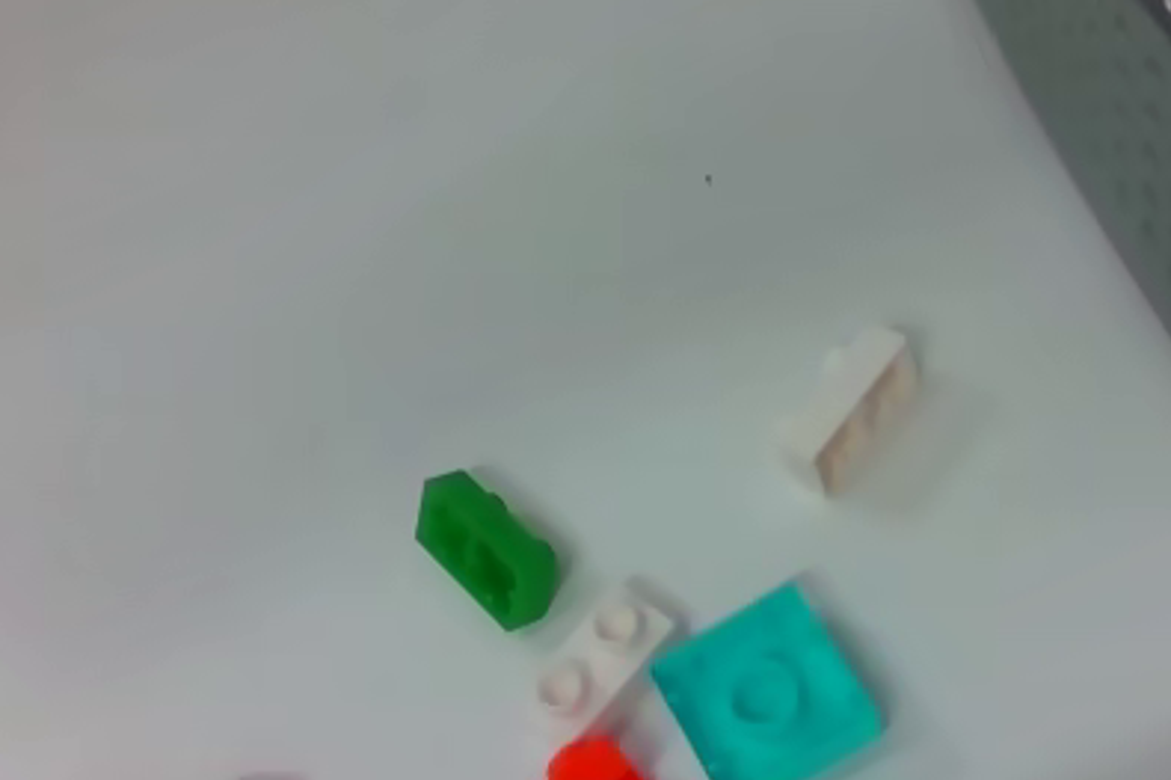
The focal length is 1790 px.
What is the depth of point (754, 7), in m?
0.41
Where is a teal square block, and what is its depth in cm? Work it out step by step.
Pixel: (769, 704)
Edge pixels: (691, 742), (843, 655)
Span in pixels = √((843 − 691)² + (742 − 655)²) = 175 px
True span ≈ 3.1 cm
Depth = focal length × true span / span in pixels = 1790 × 3.1 / 175 = 31.7 cm
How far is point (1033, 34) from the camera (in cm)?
33.9
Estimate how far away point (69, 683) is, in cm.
37.4
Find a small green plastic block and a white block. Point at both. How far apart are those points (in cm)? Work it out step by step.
Small green plastic block: pixel (472, 535), depth ≈ 34.8 cm
White block: pixel (867, 387), depth ≈ 34.1 cm
Gap in the image plane ≈ 8.1 cm
Depth gap = 34.8 − 34.1 = 0.7 cm
Straight-line distance = √(gap in the image plane² + depth gap²) = √(8.1² + 0.7²) = 8.1 cm
